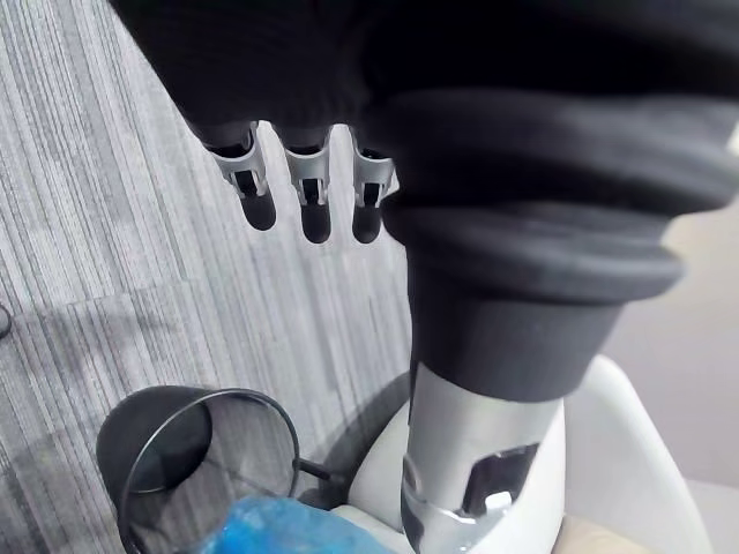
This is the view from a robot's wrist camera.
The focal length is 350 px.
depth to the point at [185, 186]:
60.5 cm
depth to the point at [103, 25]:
51.9 cm
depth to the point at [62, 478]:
47.1 cm
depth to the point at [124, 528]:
38.6 cm
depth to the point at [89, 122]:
50.7 cm
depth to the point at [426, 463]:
8.7 cm
